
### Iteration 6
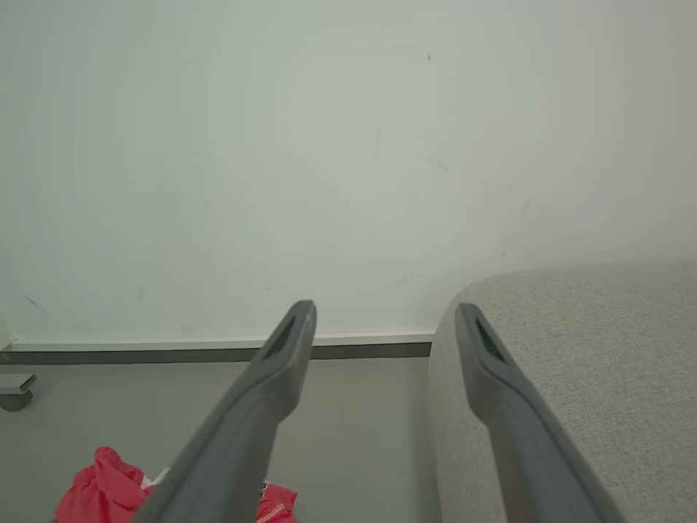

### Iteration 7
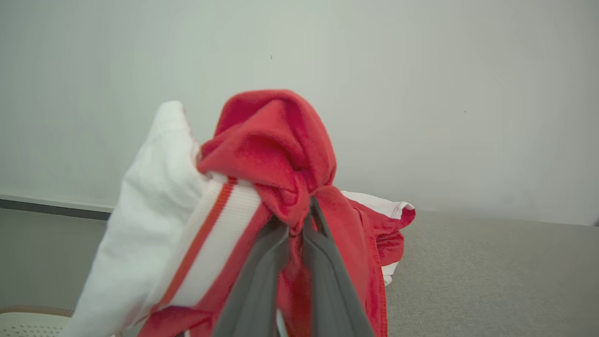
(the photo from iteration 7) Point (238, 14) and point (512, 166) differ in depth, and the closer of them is point (238, 14).
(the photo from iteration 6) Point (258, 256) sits 73.9 cm from the camera.
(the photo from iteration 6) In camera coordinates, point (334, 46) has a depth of 56.6 cm.
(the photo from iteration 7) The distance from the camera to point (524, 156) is 63.1 cm.
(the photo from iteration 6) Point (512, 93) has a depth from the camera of 55.8 cm.
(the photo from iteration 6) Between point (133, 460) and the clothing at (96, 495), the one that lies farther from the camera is point (133, 460).
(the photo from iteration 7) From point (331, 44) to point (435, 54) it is 24.7 cm.
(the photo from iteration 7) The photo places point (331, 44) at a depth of 52.5 cm.
